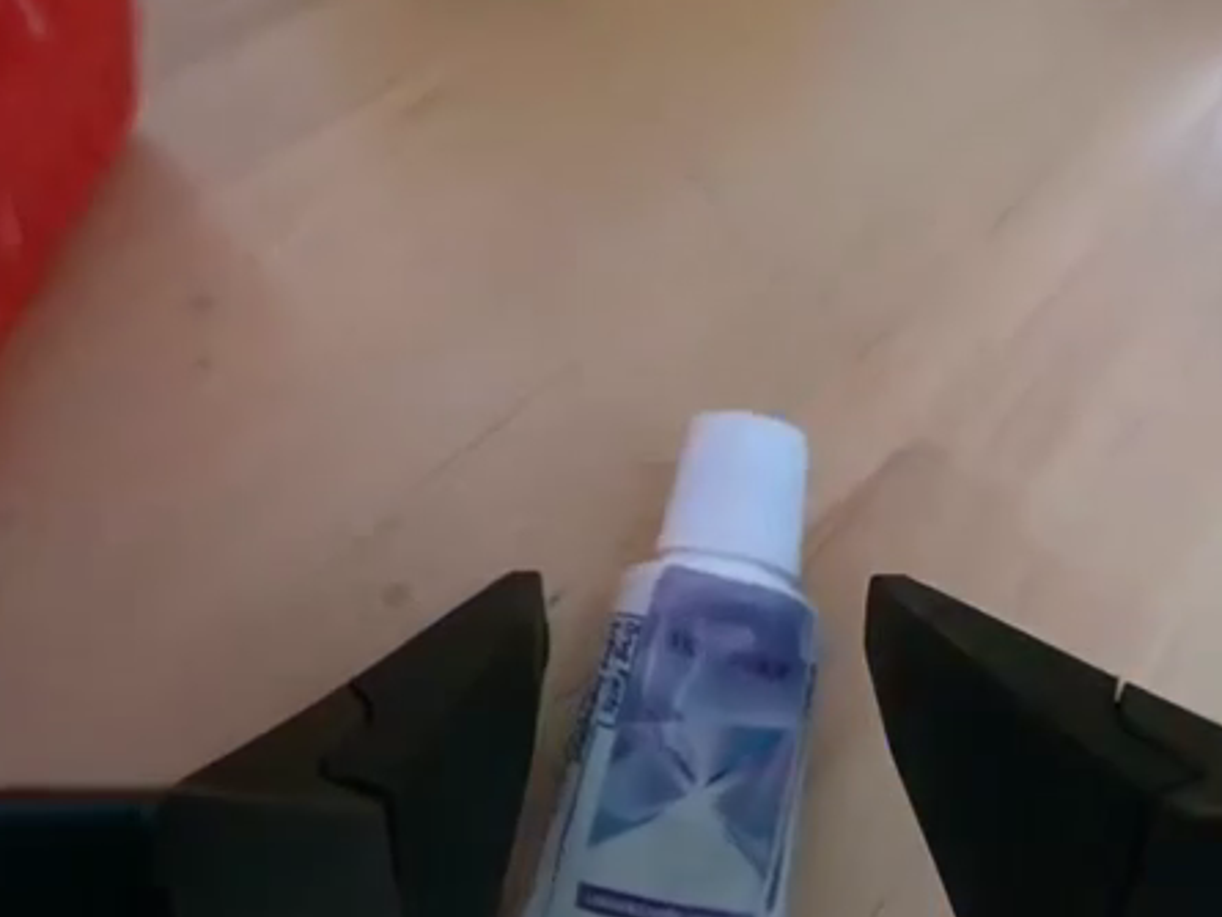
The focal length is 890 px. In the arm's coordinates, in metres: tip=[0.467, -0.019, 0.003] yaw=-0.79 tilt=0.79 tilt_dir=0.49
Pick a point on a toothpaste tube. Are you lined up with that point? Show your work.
Toothpaste tube: pixel (701, 685)
Going straight down, the gripper lands at: (710, 622)
Gap right in the picture ≈ -0.006 m
Gap up in the picture ≈ -0.010 m
Picture right, in the arm's axes = (cos(yaw), sin(yaw)) = (cos(-0.79), sin(-0.79)) = (0.704, -0.710)
Picture up, in the arm's axes = (-sin(yaw), cos(yaw)) = (0.710, 0.704)
Move = gap right × picture right + gap up × picture up = -0.006 × (0.704, -0.710) + (-0.010) × (0.710, 0.704) = (-0.011, -0.003) m
Target = tip + move = (0.467, -0.019) + (-0.011, -0.003) = (0.456, -0.022) m
Distance to move = √((-0.011)² + (-0.003)²) = 0.011 m
Lined up (within 0.02 m)? 0.011 < 0.02, so yes
